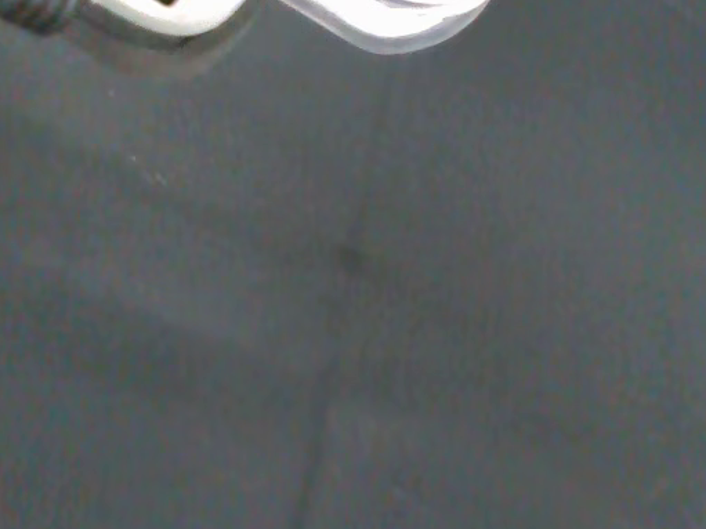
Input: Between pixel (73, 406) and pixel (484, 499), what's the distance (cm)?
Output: ~19.0 cm.
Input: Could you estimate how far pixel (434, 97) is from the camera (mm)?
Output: ~483 mm.
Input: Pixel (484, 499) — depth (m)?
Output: ~0.391 m.
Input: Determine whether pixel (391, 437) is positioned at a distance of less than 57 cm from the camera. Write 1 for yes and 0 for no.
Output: 1
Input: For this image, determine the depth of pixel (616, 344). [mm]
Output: ~484 mm.
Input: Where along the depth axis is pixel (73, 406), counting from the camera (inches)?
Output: ~12.1 in.
